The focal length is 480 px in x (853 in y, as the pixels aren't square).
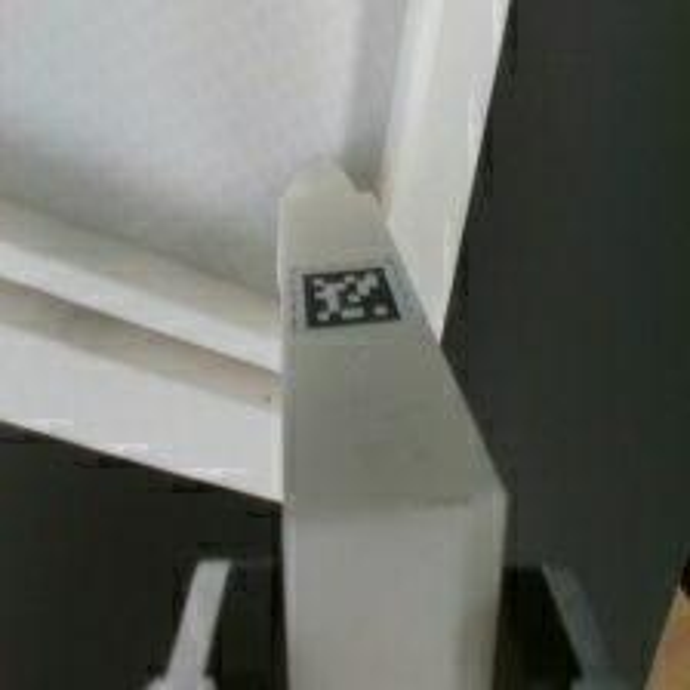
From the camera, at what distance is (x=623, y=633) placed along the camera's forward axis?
0.875 feet

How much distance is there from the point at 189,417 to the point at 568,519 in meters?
0.18

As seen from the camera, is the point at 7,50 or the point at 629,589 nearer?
the point at 7,50

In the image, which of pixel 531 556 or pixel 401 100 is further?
pixel 531 556

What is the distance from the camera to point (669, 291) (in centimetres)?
22.4

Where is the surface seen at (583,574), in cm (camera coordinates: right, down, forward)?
(12.1, 6.9, 25.3)

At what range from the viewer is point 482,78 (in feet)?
0.54

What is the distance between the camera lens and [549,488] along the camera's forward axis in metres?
0.24

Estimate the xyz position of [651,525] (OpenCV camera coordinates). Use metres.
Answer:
(0.156, 0.054, 0.253)

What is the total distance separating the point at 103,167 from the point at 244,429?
75mm

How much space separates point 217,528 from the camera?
0.713 ft

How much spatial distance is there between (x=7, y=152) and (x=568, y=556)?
0.868 ft

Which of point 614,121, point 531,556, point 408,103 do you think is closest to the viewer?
point 408,103

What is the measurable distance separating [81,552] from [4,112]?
105 millimetres

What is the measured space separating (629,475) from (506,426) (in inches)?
2.76

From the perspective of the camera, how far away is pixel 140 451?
0.17 meters

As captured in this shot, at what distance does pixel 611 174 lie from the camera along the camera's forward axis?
0.21 meters

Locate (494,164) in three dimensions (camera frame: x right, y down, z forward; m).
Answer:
(0.059, -0.040, 0.200)

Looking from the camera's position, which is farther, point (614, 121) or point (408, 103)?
point (614, 121)

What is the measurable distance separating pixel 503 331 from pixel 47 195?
0.18 metres

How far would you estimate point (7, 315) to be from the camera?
0.524ft

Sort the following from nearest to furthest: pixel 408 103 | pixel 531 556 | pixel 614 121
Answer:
1. pixel 408 103
2. pixel 614 121
3. pixel 531 556

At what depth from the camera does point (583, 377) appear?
0.23 metres
